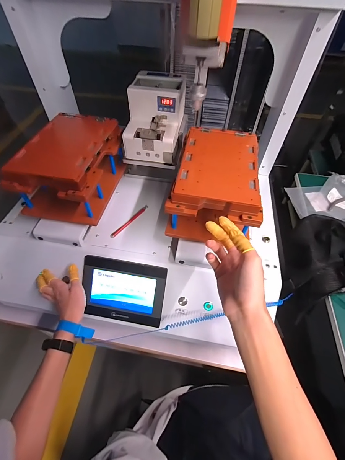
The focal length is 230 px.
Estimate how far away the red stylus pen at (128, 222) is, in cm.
61.6
